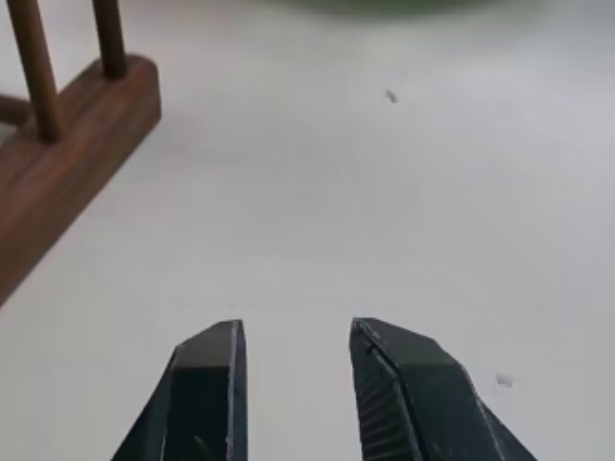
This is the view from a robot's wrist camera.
distance camera the spot at pixel column 272, row 129
Answer: ~0.246 m.
Can you measure the spot at pixel column 408, row 371 to the spot at pixel column 184, row 109?
Answer: ~0.191 m.
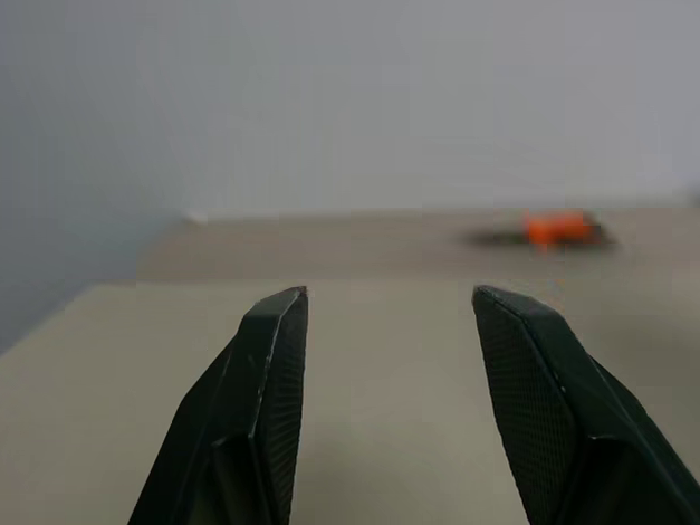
distance camera the spot at pixel column 546, row 404
Answer: ~0.065 m.
Can you measure the spot at pixel column 240, row 373 to the spot at pixel column 296, row 380?
Answer: ~0.019 m.
